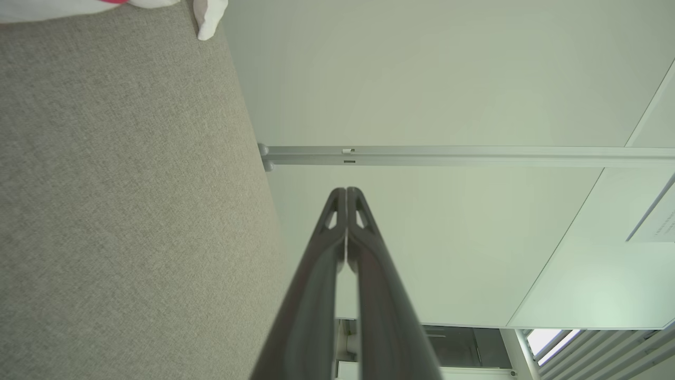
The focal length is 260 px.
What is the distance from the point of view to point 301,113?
2.148 feet

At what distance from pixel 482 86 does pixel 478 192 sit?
0.33m

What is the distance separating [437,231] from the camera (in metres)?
0.88

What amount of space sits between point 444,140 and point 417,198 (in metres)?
0.21

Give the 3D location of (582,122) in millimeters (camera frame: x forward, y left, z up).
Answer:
(617, -610, 146)

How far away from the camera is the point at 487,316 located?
1.15 m

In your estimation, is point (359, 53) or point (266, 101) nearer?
point (359, 53)

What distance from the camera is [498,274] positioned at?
979mm

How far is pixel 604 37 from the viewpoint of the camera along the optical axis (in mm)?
503

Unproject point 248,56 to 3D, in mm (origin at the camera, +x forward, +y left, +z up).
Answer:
(576, 204, 284)

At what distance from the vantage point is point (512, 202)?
785mm

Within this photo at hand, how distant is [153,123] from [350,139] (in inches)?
21.02

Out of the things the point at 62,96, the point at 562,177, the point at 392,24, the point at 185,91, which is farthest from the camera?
the point at 562,177

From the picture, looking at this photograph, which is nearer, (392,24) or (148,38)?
(148,38)

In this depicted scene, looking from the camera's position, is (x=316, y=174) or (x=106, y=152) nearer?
(x=106, y=152)

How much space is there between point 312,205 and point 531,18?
0.71 meters

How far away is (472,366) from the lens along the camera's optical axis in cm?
355.1

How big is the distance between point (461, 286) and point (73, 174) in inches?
46.94

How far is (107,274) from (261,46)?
0.54m

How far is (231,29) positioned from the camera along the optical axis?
543mm

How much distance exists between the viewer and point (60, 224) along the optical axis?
0.13 meters

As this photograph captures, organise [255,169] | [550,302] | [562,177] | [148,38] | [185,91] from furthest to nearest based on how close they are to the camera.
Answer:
[550,302], [562,177], [255,169], [185,91], [148,38]

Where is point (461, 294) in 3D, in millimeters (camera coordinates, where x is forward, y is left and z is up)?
(1066, -515, -475)
